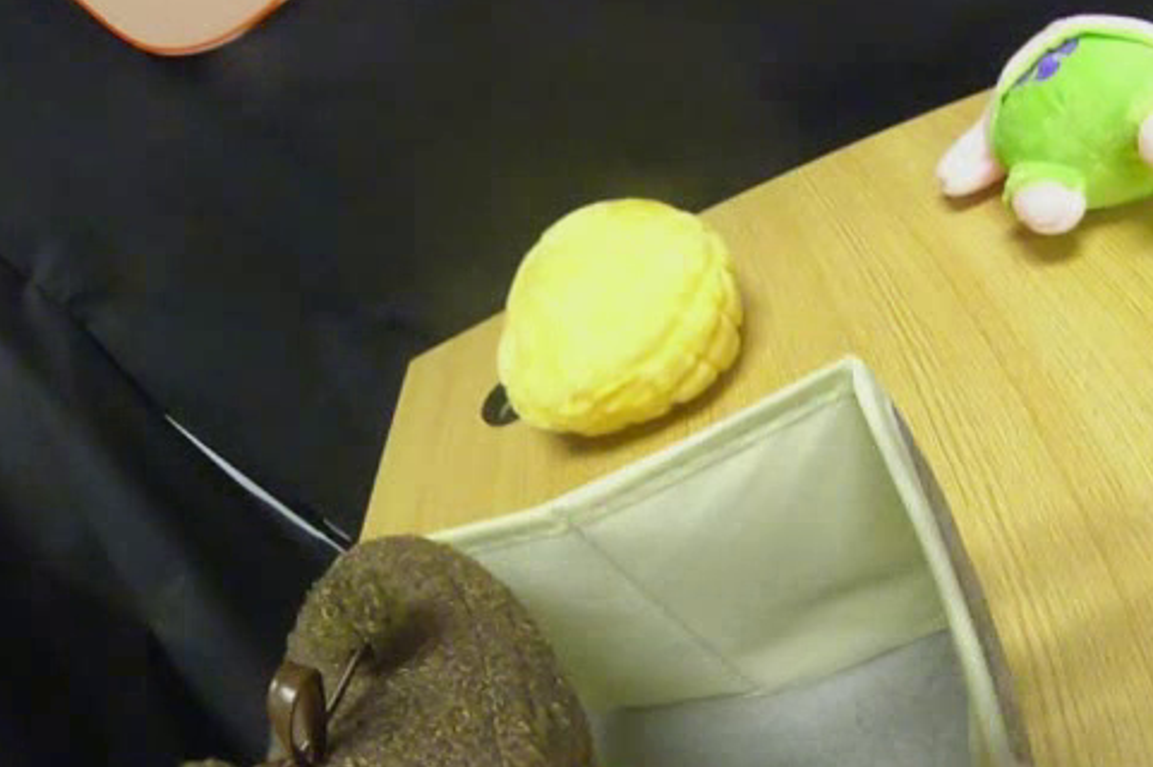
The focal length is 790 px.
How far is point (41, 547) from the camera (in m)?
0.659
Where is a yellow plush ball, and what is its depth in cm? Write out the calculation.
Pixel: (619, 339)
Endpoints: (506, 317), (739, 317)
Size in the image = 739 - 506 = 233 px
Real size: about 13.3 cm
Depth = focal length * real size / size in the image = 790 * 13.3 / 233 = 45.1 cm
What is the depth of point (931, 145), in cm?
48.8
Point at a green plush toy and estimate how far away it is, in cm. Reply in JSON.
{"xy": [1089, 130], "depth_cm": 29.0}
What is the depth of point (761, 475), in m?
0.202
